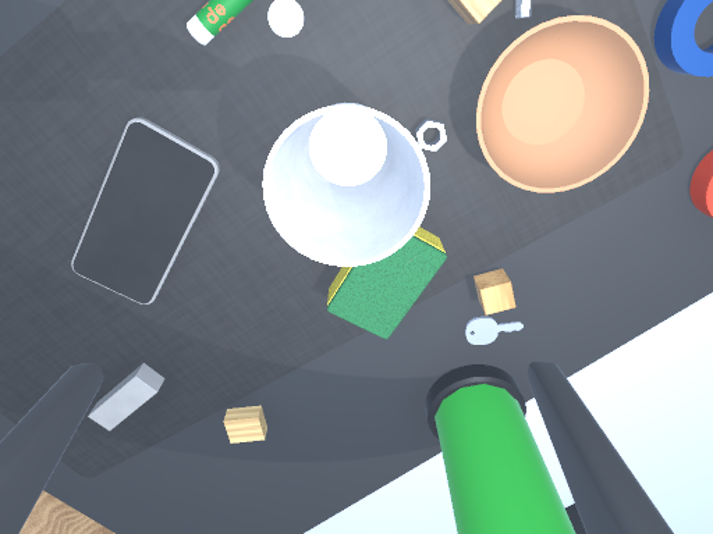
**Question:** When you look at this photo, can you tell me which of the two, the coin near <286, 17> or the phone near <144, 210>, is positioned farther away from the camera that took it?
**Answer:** the phone

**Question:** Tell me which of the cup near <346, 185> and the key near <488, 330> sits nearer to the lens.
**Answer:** the cup

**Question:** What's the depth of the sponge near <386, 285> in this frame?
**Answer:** 364 millimeters

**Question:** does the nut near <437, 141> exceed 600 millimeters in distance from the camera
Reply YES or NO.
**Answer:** NO

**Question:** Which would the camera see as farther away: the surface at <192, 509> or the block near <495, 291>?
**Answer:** the surface at <192, 509>

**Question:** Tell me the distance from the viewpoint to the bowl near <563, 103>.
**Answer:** 337 millimeters

